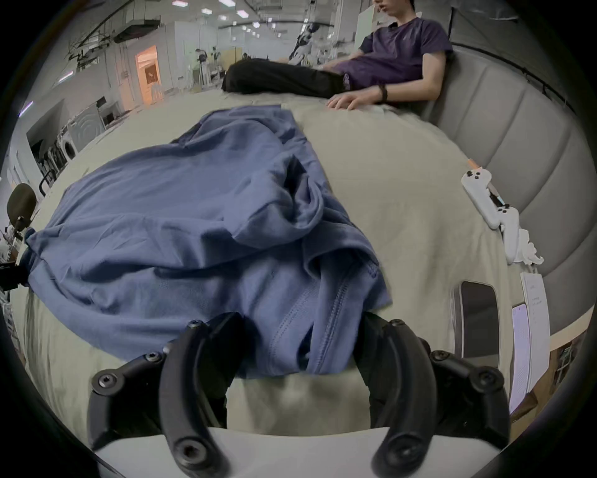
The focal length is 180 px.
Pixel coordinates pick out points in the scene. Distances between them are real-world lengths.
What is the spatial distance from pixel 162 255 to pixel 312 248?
168mm

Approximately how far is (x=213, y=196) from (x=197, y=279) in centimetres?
12.0

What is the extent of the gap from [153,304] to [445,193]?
0.41 metres

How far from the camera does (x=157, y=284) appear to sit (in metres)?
0.15

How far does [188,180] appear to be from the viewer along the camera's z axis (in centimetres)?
24.5

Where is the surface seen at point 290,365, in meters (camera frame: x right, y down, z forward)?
(-0.007, 0.102, 0.120)

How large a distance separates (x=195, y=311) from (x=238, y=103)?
535mm

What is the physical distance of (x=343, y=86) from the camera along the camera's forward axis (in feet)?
1.38

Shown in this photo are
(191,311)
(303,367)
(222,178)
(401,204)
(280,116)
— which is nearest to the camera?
(303,367)

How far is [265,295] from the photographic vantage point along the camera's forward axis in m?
0.15

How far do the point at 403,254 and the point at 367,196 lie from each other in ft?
0.24

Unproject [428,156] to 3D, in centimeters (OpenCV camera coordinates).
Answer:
(26.4, -16.9, 26.8)

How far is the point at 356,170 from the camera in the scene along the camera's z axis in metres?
0.20

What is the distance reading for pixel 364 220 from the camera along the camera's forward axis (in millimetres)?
159

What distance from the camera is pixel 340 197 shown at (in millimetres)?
173

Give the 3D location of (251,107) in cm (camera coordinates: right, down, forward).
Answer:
(-11.6, -32.1, 34.3)

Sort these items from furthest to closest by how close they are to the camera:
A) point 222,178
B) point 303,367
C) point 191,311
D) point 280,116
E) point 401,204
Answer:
point 280,116
point 222,178
point 401,204
point 191,311
point 303,367

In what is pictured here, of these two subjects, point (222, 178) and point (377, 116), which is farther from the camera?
point (377, 116)

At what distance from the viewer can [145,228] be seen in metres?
0.18

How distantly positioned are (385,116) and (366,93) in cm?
8.9

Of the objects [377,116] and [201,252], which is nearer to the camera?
[201,252]

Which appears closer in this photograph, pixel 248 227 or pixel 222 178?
pixel 248 227

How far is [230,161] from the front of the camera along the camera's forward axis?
0.27m
